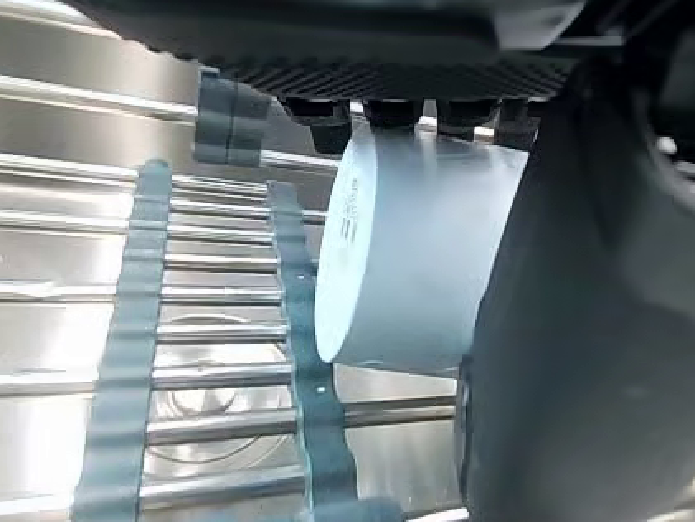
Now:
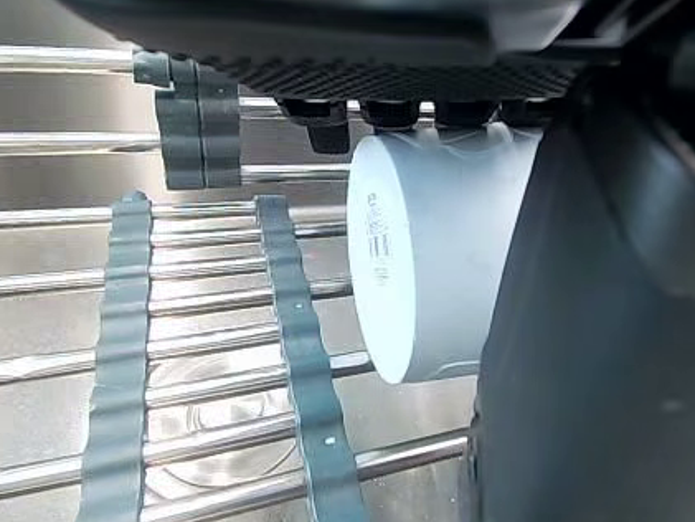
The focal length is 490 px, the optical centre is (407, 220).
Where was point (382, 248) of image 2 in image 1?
moved
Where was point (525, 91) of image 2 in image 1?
[528, 90]
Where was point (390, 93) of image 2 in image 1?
on the gripper
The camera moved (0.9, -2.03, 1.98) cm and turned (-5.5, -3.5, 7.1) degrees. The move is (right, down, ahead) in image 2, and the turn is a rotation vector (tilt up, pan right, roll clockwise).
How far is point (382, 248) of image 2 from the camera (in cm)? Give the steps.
Same point in image 1: it moved, so can't triangulate
Depth ≈ 10.8 cm
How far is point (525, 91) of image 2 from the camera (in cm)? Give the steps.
Same point in image 1: (528, 90)
Lens distortion: small
With the camera's turn undone = (528, 90) rotated by (5.5, 3.5, -7.1) degrees = (544, 19)
Disparity in y = 19 − 91 = -72 px
Pixels from centre = 19 − 220 = -201 px
Depth = (focal length × move down − pixels from centre × move ahead) ÷ disparity = (490 × (-2.03) − (-201) × 1.98) ÷ (-72) = (-994.7 − (-397.98)) ÷ (-72) = -596.72 ÷ (-72) = 8.3 cm
